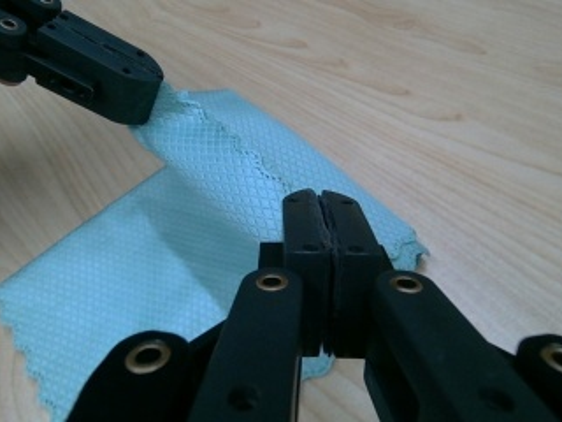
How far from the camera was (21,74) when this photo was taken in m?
0.13

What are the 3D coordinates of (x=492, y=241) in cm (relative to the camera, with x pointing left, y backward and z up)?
(-8.7, -15.6, -1.3)

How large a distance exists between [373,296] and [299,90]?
0.600 feet

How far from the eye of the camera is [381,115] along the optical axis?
0.21 metres

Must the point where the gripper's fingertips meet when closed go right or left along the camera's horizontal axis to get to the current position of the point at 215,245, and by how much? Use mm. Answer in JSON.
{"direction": "left", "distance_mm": 40}

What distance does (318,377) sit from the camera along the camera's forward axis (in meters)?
0.14

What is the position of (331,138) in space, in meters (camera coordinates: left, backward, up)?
(-0.027, -0.205, 0.039)

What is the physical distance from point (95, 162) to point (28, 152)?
0.173 ft

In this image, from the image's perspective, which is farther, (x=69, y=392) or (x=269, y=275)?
(x=69, y=392)

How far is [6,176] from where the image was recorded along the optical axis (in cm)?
22.7

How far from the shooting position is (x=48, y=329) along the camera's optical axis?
0.16 m

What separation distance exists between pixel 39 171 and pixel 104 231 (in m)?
0.07

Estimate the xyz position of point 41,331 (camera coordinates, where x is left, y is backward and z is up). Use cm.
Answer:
(10.3, -16.3, -5.2)

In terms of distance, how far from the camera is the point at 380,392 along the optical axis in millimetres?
73

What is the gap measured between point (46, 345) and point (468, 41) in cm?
28.0

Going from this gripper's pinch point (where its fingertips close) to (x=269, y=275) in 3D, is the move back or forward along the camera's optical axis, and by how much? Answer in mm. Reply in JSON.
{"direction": "back", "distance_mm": 38}

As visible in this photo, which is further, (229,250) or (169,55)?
(169,55)

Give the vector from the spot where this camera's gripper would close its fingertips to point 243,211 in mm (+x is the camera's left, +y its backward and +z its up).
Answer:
(22, -13, 8)

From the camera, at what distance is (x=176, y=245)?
176 mm

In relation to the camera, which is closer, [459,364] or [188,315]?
[459,364]

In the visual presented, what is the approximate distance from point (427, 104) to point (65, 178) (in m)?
0.21

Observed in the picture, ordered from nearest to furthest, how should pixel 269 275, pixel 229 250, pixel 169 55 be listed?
1. pixel 269 275
2. pixel 229 250
3. pixel 169 55

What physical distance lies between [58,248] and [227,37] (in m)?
0.19

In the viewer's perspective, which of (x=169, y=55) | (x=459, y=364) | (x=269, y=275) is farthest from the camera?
(x=169, y=55)

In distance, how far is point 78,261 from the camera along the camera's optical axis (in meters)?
0.18

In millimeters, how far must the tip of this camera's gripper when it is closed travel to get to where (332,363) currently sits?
54

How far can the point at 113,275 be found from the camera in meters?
0.17
